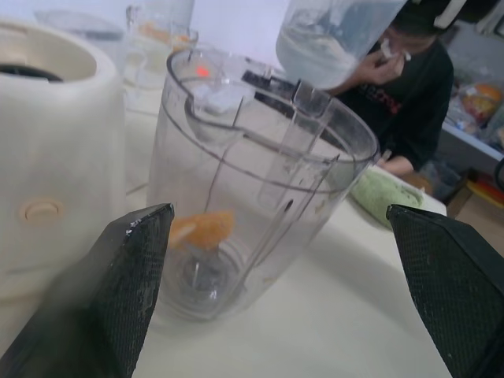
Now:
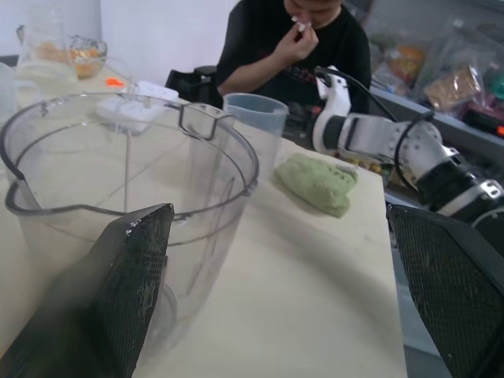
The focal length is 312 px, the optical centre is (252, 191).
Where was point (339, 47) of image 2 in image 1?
[418, 72]
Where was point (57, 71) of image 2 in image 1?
[156, 49]
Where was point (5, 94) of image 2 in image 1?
[119, 57]
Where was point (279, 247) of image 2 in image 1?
[340, 247]
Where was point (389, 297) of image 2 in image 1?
hidden
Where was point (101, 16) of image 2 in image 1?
[192, 11]
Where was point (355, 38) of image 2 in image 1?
[437, 66]
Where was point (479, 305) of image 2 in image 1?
on the gripper
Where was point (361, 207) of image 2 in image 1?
hidden
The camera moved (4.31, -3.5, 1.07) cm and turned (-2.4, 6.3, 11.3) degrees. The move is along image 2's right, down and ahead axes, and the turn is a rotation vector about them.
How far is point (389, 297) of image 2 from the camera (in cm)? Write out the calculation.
Same point in image 1: hidden, so can't triangulate
Depth by eye ~ 36.9 cm
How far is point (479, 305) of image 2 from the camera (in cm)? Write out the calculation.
Same point in image 1: it moves with the camera, so can't triangulate
Depth by eye ~ 6.2 cm
